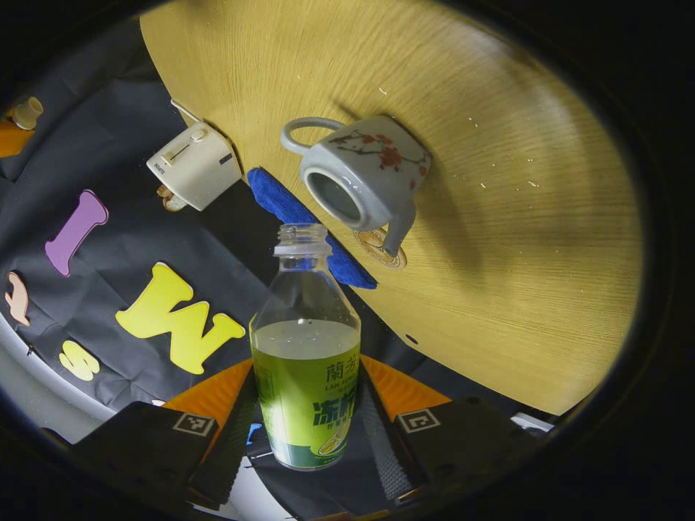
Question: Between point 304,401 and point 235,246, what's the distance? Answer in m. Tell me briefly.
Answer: Just about 0.526 meters.

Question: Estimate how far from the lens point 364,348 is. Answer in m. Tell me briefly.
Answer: About 0.747 meters.

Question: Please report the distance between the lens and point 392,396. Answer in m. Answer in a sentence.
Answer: The depth is 0.088 meters.

